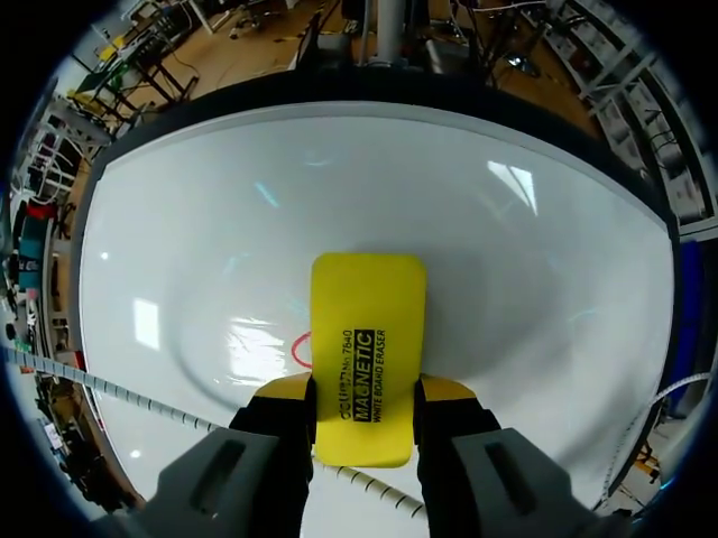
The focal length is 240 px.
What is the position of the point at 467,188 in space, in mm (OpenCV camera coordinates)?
(61, -51, 125)

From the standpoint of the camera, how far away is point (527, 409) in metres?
0.114

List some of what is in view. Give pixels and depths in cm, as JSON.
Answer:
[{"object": "eraser", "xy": [368, 336], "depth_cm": 9.0}, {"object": "whiteboard", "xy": [527, 258], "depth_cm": 12.1}]

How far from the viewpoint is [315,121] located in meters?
0.132

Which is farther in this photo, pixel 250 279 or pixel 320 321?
pixel 250 279

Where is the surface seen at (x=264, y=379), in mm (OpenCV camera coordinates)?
(-60, 63, 122)

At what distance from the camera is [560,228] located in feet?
0.398

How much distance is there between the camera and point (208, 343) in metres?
0.125

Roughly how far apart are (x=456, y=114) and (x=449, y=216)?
81mm

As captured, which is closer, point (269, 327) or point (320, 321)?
point (320, 321)

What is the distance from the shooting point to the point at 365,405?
0.087 metres

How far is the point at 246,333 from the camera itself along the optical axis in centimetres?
12.4

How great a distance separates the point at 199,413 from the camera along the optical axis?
0.122 m

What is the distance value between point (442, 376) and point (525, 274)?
0.079 m

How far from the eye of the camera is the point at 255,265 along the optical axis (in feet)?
0.415

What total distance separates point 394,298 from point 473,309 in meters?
0.058

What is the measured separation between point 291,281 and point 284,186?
0.057 m
